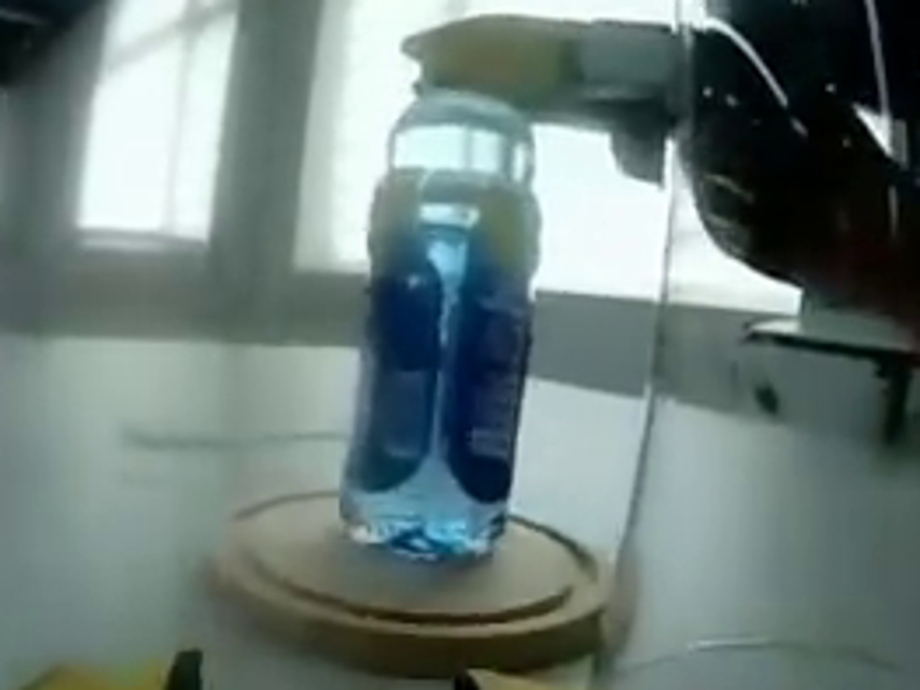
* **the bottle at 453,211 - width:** 6.3 centimeters
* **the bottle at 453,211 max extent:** 17.9 centimeters
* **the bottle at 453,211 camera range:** 26.5 centimeters
